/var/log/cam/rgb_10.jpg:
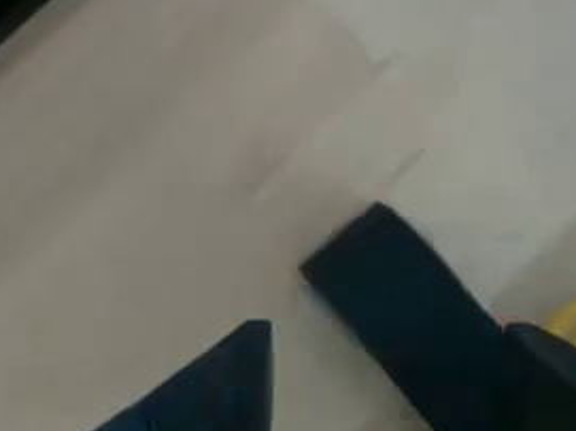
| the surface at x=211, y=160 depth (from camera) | 0.126 metres. |
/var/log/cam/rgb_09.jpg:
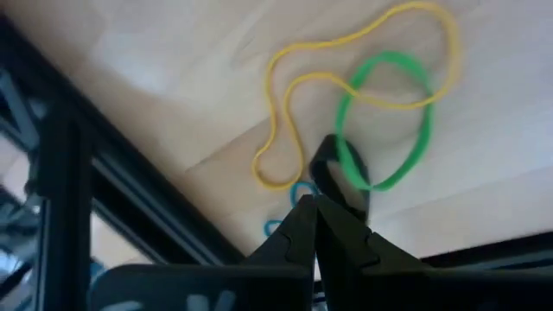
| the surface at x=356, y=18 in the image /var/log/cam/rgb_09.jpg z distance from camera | 0.120 metres. |
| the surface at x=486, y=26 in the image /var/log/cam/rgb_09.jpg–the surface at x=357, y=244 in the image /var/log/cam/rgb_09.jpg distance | 0.107 metres. |
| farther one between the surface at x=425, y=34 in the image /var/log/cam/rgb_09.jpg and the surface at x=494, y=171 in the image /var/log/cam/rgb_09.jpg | The surface at x=494, y=171 in the image /var/log/cam/rgb_09.jpg. |
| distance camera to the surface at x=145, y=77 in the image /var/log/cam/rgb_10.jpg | 0.126 metres. |
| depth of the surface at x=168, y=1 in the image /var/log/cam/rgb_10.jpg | 0.127 metres. |
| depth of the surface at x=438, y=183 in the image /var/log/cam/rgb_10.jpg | 0.129 metres. |
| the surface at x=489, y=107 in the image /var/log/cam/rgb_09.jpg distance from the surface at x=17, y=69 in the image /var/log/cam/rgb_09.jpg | 0.254 metres. |
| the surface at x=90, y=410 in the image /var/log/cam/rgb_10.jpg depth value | 0.124 metres. |
